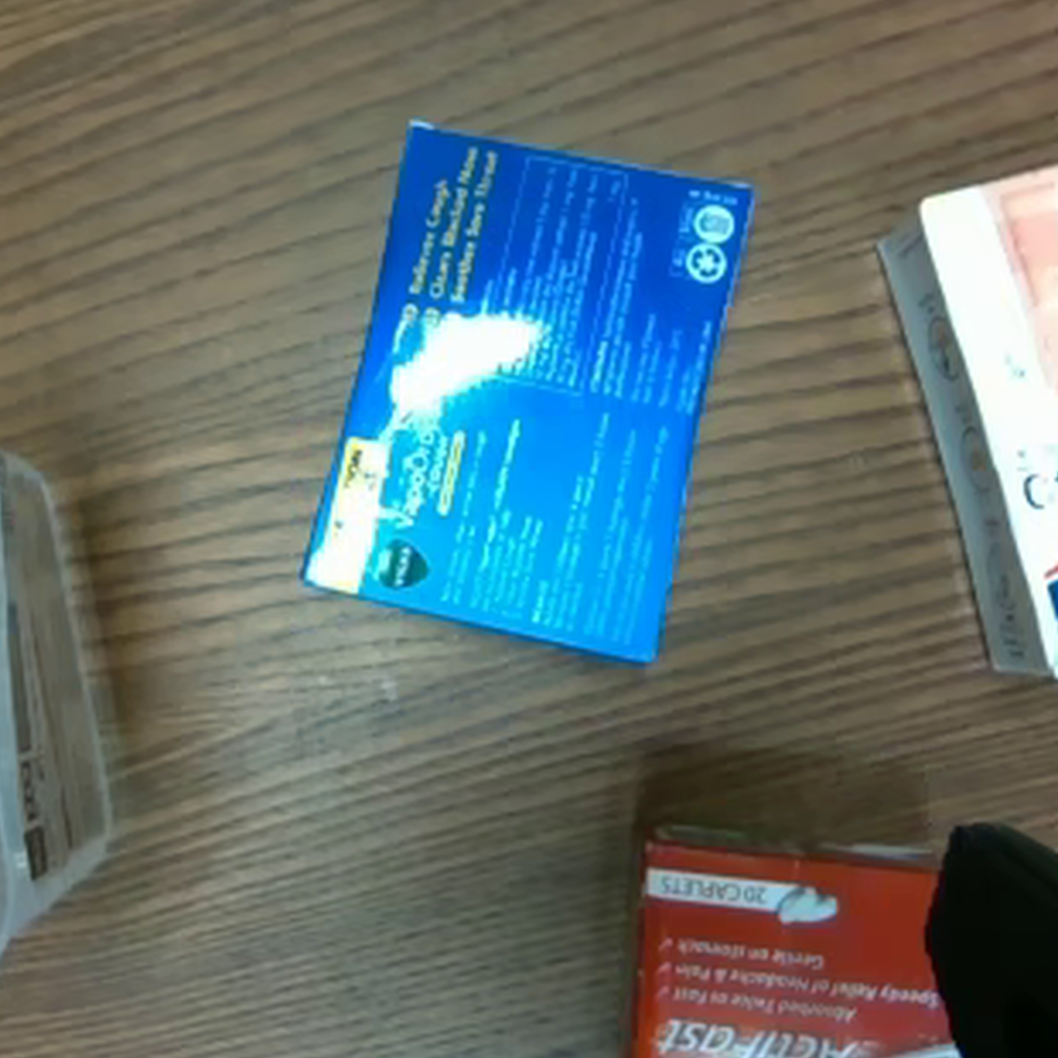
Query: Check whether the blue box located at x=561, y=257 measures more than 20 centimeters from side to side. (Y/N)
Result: N
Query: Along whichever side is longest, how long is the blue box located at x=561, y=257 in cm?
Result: Approx. 11.0 centimeters
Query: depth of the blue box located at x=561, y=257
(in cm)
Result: Approx. 25.5 centimeters
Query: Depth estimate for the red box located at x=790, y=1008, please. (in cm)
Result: Approx. 23.0 centimeters
